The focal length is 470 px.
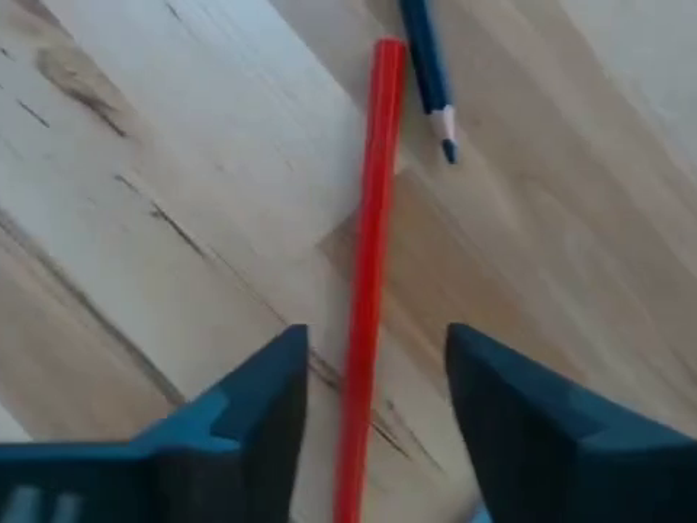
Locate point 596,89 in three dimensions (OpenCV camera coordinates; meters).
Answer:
(0.059, -0.041, 0.113)

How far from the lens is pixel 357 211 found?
119 millimetres

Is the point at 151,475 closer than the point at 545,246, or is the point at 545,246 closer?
the point at 151,475

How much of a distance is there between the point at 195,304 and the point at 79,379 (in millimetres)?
41

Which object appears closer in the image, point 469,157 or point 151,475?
point 151,475

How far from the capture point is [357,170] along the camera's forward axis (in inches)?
4.66

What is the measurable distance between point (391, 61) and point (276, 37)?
30 millimetres

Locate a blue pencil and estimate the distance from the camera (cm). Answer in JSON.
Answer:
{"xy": [427, 66], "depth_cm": 11.3}

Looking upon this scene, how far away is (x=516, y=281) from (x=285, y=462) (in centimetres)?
7.1

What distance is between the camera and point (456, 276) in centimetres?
11.9

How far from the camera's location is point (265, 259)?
122mm

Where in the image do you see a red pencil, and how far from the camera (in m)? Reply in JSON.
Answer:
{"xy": [366, 276], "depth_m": 0.117}

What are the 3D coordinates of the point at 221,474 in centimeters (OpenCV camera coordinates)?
(-1.4, 2.3, 5.1)

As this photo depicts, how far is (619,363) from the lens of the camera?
118mm

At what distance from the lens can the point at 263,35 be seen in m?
0.117

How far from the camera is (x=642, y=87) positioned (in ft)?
0.368

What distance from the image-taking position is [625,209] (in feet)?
0.377

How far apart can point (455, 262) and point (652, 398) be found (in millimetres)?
60
